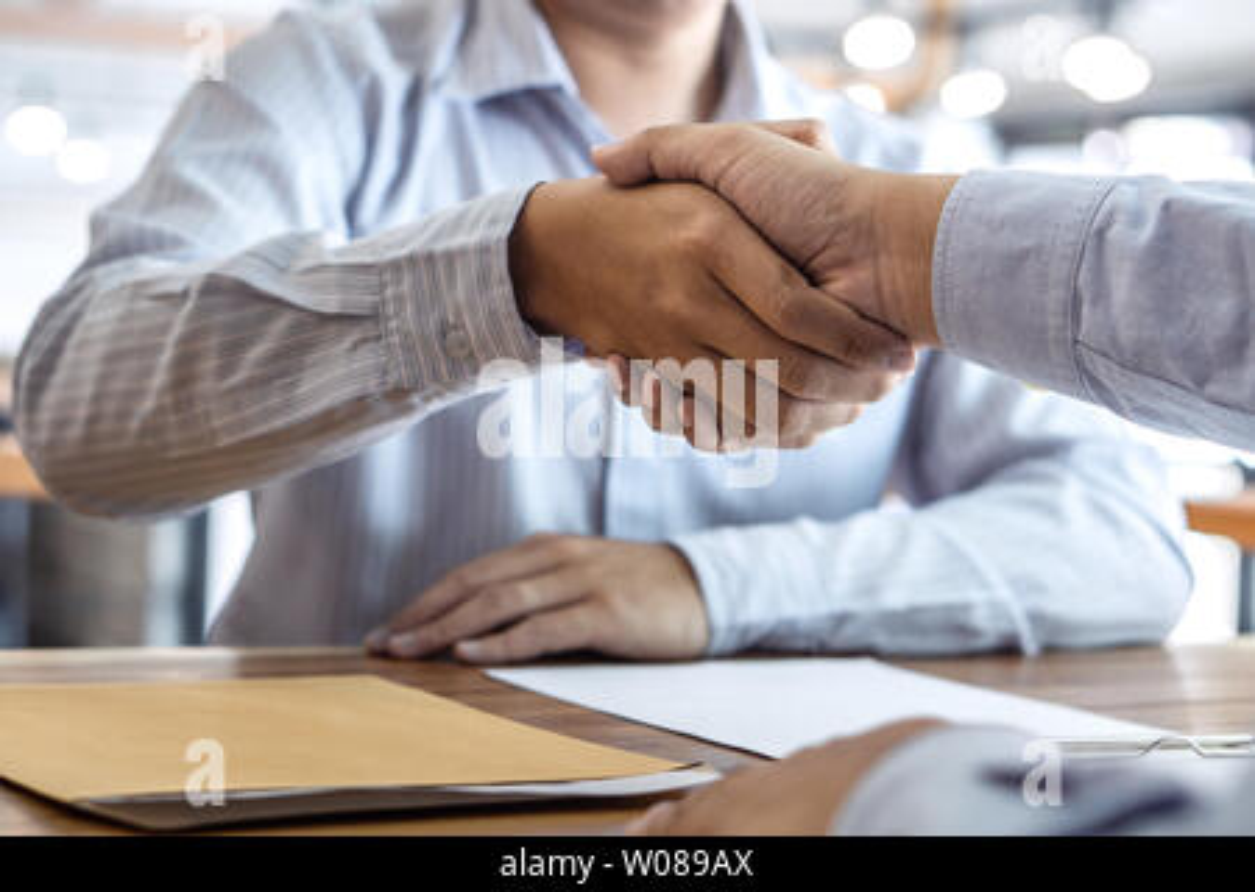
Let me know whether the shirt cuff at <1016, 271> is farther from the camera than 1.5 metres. No.
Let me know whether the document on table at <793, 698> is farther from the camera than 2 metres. No.
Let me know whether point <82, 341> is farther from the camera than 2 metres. No.
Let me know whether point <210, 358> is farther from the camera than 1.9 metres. No.
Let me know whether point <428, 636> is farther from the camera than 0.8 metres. Yes.
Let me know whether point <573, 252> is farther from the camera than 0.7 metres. Yes.
